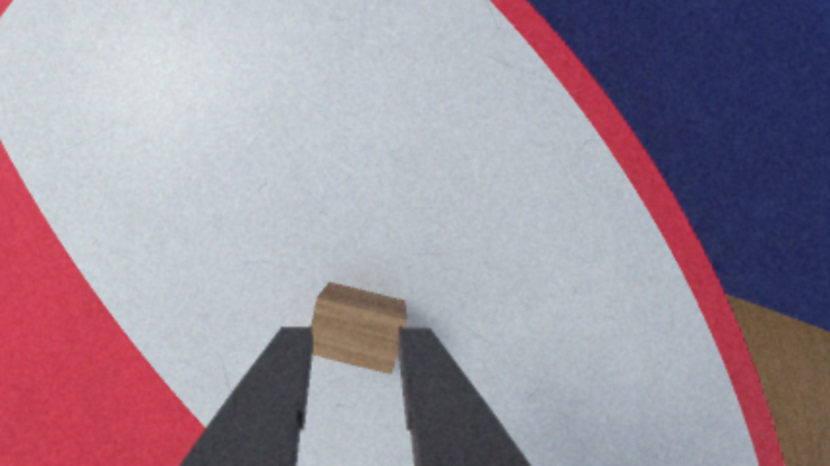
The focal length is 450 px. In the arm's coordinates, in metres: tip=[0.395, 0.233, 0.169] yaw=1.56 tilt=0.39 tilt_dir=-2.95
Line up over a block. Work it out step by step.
Block: at (358, 327)
Where the gripper would land: (373, 273)
Error right in the image ≈ -0.004 m
Error up in the image ≈ -0.017 m
Image right, in the arm's axes = (cos(yaw), sin(yaw)) = (cos(1.56), sin(1.56)) = (0.011, 1.000)
Image up, in the arm's axes = (-sin(yaw), cos(yaw)) = (-1.000, 0.011)
Move = error right × image right + error up × image up = -0.004 × (0.011, 1.000) + (-0.017) × (-1.000, 0.011) = (0.017, -0.004) m
New position = tip + move = (0.395, 0.233) + (0.017, -0.004) = (0.412, 0.229) m
Distance to move = √(0.017² + (-0.004)²) = 0.017 m
Lined up already (within 0.02 m)? 0.017 < 0.02, so yes
